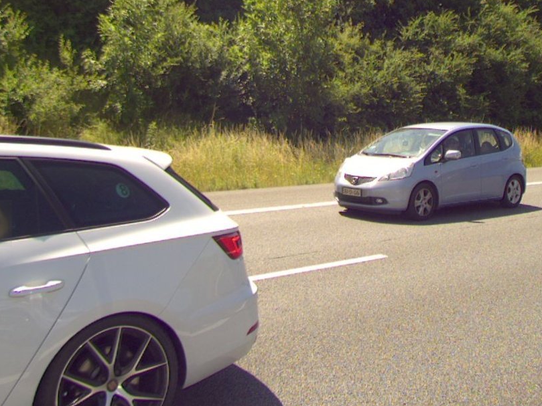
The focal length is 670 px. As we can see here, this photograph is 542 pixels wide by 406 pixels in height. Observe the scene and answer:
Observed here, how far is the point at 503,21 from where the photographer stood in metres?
28.3

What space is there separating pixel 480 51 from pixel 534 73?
3149mm

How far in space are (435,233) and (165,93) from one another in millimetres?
13827

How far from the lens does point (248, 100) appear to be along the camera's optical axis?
854 inches

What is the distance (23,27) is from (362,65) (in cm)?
1159

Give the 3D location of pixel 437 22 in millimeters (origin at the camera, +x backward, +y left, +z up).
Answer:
(-25933, -6759, 6990)

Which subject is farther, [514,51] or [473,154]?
[514,51]

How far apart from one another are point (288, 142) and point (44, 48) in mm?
8715

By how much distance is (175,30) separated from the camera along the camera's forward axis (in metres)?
20.1

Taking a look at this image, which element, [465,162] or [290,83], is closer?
[465,162]

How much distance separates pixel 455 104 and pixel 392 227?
1643 cm

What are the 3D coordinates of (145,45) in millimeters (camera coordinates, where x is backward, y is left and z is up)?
(-17831, 3370, 4100)

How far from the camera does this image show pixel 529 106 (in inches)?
1144

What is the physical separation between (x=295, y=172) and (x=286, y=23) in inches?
362

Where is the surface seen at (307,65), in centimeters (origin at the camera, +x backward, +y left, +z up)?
(-1940, -109, 392)

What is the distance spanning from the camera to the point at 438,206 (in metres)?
10.6

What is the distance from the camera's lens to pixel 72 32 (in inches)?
857

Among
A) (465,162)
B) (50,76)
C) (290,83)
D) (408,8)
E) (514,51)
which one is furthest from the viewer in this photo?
(408,8)

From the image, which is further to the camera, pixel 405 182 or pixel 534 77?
pixel 534 77

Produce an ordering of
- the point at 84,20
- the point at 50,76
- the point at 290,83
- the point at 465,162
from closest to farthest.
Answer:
the point at 465,162
the point at 50,76
the point at 290,83
the point at 84,20

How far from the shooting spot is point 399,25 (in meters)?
28.3

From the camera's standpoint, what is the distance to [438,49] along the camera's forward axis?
83.5 feet

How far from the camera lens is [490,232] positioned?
896cm
